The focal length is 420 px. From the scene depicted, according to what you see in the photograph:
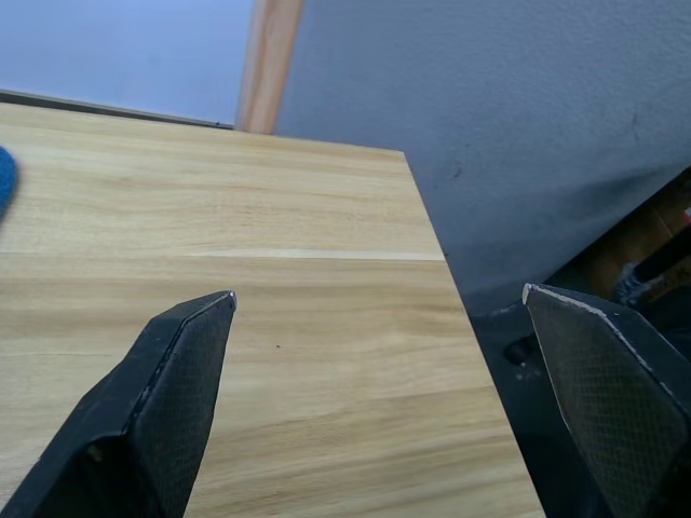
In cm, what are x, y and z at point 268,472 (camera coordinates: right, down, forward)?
(-2.8, 7.7, 15.0)

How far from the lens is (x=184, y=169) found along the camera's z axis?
0.738ft

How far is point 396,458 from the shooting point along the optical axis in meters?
0.166

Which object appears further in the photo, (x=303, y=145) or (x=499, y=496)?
(x=303, y=145)

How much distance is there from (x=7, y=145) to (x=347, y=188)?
17.5 centimetres

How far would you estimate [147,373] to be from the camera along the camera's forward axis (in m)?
0.065

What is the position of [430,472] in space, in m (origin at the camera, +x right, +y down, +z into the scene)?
(0.034, 0.086, 0.167)

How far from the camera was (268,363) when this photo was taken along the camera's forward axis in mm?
174

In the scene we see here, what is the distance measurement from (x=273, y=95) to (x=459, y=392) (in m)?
0.225

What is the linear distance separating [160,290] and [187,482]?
0.122 meters

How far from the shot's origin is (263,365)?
174 mm

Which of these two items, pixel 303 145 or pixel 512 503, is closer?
pixel 512 503

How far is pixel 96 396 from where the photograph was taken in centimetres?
6.2

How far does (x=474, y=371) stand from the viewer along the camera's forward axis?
204mm

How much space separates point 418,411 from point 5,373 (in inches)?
6.23

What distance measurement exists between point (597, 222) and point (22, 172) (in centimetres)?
108.6

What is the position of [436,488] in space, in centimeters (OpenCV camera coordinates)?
(3.6, 9.1, 16.4)

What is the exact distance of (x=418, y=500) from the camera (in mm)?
159

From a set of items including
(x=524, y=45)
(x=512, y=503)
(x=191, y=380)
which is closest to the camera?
(x=191, y=380)

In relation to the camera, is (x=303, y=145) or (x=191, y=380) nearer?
(x=191, y=380)

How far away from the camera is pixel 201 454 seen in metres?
0.081

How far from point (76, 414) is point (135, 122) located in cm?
21.7

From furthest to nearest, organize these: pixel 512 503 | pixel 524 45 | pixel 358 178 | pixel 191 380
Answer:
pixel 524 45, pixel 358 178, pixel 512 503, pixel 191 380
